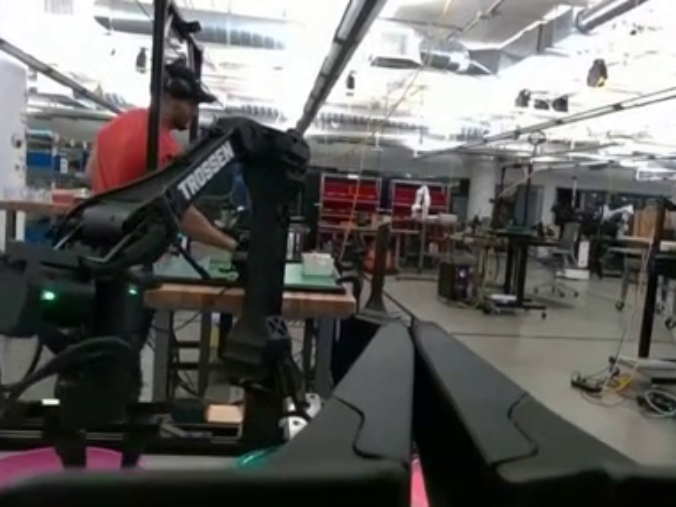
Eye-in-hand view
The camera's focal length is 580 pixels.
Of point (481, 250) and the table at (247, 302), the one in front from the camera's view is the table at (247, 302).
Point (534, 261) appears at a camera distance of 5.78 m.
In terms of distance to the camera, between point (119, 312) and point (627, 210) the larger belongs to point (627, 210).
Between point (476, 286) and point (628, 408), the nearer to the camera turns out to be point (628, 408).
